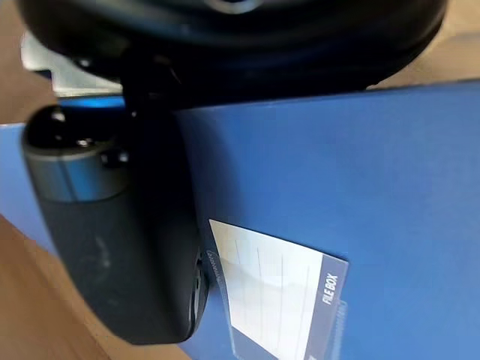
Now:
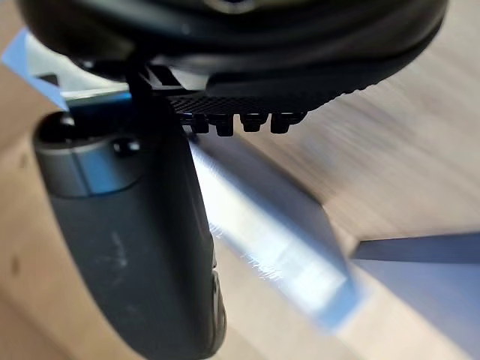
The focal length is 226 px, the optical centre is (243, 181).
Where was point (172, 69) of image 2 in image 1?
on the gripper
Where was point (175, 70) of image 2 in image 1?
on the gripper
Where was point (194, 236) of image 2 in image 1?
on the gripper
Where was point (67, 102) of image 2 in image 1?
on the gripper
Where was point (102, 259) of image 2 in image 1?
on the gripper
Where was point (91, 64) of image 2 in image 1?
on the gripper
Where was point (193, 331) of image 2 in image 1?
on the gripper
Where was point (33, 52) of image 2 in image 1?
on the gripper
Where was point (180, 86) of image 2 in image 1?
on the gripper
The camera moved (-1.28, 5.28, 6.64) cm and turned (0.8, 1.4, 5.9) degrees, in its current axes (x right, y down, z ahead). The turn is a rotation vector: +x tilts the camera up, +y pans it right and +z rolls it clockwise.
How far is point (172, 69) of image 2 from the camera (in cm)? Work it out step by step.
Same point in image 1: it moves with the camera, so can't triangulate
Depth by eye ≈ 4.8 cm
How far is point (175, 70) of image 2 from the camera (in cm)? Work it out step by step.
Same point in image 1: it moves with the camera, so can't triangulate
Depth by eye ≈ 4.9 cm
